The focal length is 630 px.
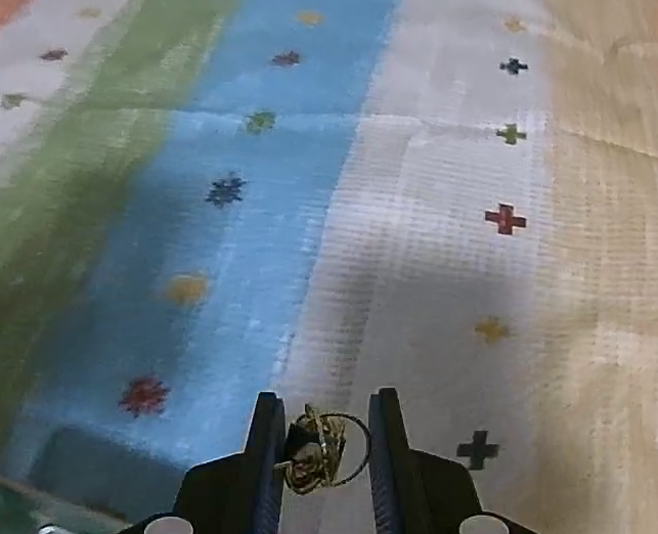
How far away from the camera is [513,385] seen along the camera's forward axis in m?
0.25

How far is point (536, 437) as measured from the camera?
0.23 metres

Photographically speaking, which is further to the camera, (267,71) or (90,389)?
(267,71)

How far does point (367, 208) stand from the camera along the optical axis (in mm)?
308

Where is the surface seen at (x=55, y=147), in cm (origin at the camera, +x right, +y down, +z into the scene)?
(-17.2, -7.5, 36.6)

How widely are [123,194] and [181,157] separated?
4.0 centimetres

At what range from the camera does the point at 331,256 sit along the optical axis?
0.29 metres

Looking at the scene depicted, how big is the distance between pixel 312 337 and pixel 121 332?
0.300 ft

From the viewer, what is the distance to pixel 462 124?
33.4cm

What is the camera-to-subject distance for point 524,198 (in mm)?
300

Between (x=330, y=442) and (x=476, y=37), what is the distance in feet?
1.09

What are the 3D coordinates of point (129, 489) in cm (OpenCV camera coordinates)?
(-8.2, 9.2, 23.9)

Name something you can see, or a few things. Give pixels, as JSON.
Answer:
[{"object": "small gold wire earring", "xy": [320, 448]}]

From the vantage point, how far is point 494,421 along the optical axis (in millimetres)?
238

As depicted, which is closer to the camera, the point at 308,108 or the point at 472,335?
the point at 472,335

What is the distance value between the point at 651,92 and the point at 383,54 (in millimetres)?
171

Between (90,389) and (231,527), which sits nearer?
(231,527)

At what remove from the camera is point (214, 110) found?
37.1 centimetres
